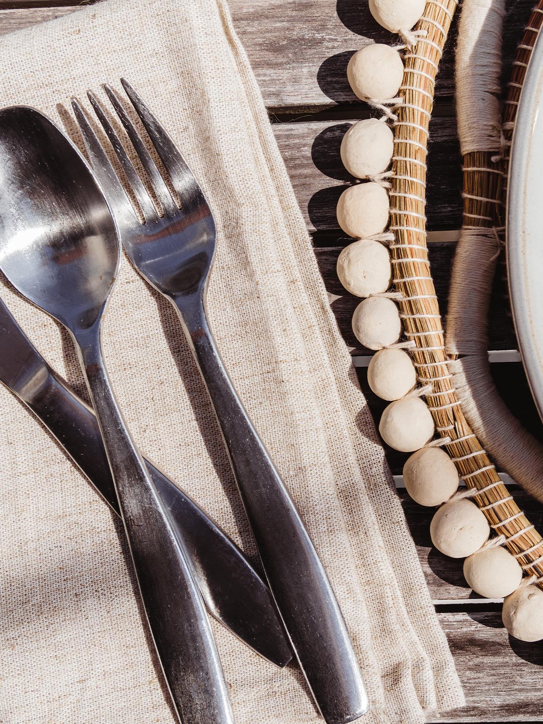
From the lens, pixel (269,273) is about 9.0 in away.
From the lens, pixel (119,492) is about 8.4 in away.
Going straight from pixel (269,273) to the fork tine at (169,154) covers 1.8 in.
